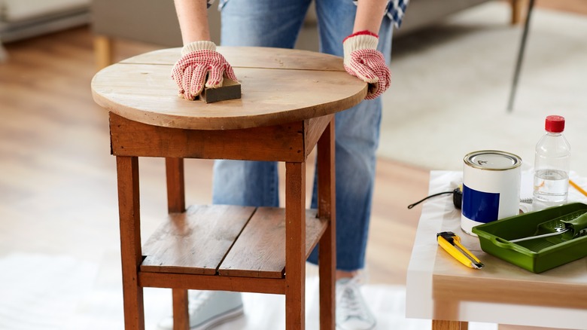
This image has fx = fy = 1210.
Width-wise, the paint can at column 490, row 187 comes in at 0.4 feet.
For the clear plastic bottle at column 552, row 166, the width is 0.2 feet.
Edge to edge, the yellow utility knife at column 457, row 249 spans 0.1 feet.
Along the camera's viewing axis, the sandpaper block at column 222, row 92 is 7.5 feet out.
